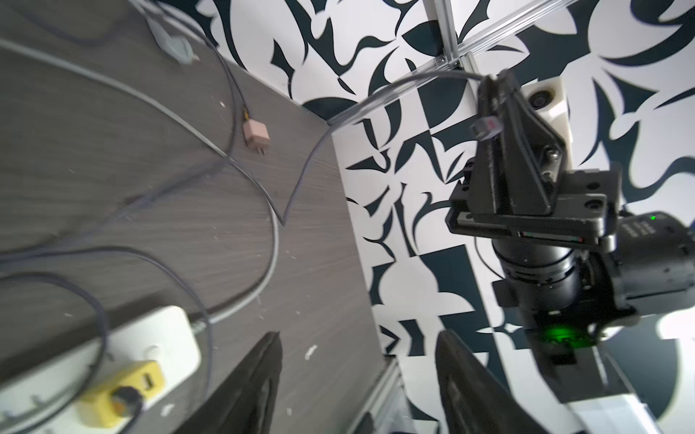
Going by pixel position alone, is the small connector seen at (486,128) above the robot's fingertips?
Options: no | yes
yes
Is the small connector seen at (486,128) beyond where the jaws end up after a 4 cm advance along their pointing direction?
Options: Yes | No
Yes
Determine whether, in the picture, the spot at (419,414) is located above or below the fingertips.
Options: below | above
below
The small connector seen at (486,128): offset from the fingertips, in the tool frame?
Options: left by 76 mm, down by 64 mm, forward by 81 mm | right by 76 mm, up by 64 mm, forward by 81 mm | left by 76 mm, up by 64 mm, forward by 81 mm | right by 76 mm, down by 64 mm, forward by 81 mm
right by 76 mm, up by 64 mm, forward by 81 mm
